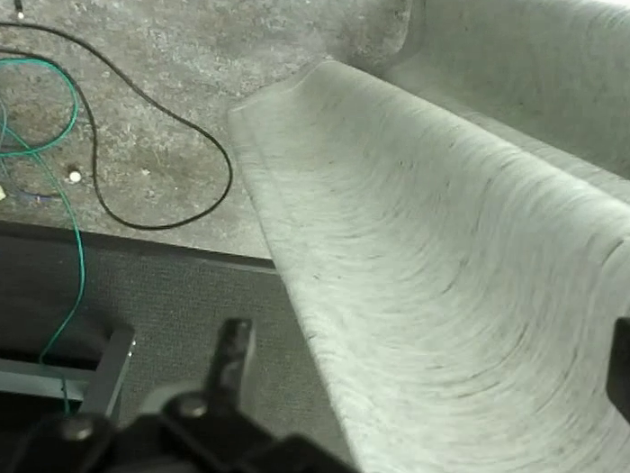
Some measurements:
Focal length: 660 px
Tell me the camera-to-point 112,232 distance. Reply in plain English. It's roughly 1.48 m from the lens.
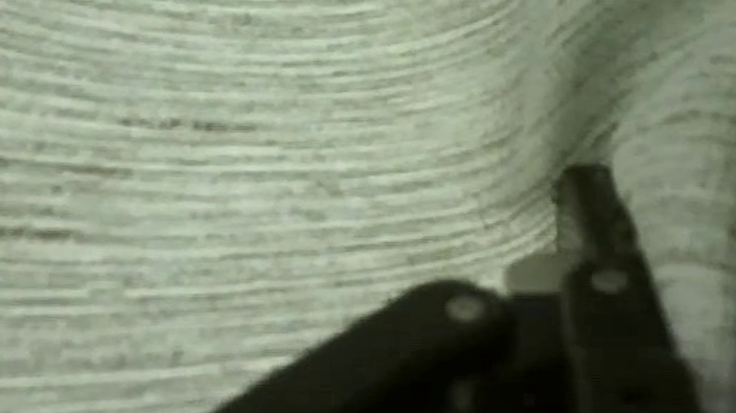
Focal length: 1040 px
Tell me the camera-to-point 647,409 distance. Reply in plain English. It's roughly 0.10 m from the lens.
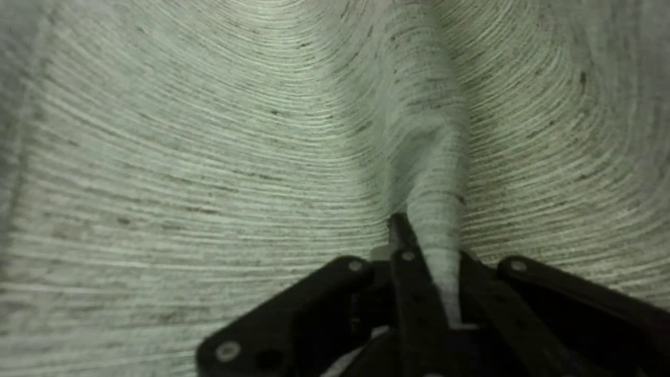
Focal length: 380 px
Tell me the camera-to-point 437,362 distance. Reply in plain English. It's roughly 0.07 m from the lens.
